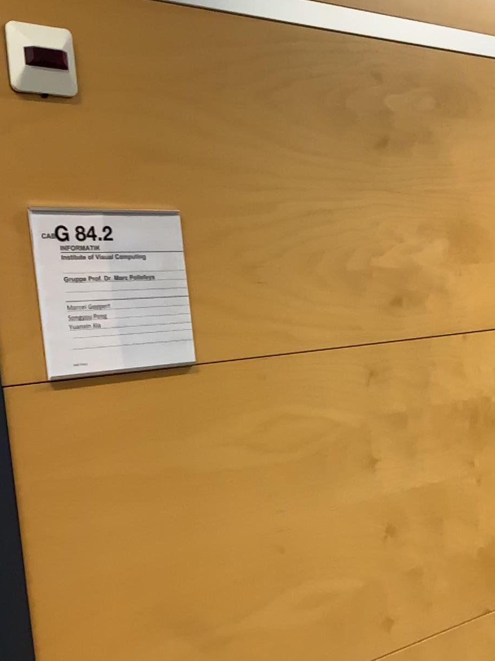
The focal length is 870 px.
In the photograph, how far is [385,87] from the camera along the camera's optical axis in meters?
1.48

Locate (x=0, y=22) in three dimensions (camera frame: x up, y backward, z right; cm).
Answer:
(38, -110, -30)

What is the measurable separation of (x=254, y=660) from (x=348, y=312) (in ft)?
1.80

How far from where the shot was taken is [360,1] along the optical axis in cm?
146

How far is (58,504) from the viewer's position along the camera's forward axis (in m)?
1.09

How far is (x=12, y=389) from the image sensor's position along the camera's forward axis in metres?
1.07

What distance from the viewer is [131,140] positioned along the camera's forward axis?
1.19 metres

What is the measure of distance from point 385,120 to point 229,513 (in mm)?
707

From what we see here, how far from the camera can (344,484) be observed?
4.45 ft

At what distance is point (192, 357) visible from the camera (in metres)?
1.21

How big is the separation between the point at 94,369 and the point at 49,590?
0.28 m

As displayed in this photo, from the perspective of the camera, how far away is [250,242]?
4.23 ft

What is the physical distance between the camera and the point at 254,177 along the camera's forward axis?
1306 millimetres

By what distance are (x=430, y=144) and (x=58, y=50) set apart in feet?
2.29

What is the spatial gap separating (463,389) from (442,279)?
20 centimetres

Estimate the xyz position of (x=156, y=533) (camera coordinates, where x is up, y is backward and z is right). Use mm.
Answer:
(-271, -1162, -122)

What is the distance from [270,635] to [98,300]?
0.55 m

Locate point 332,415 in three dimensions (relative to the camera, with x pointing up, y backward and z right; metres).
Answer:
(-0.13, -1.35, 0.13)
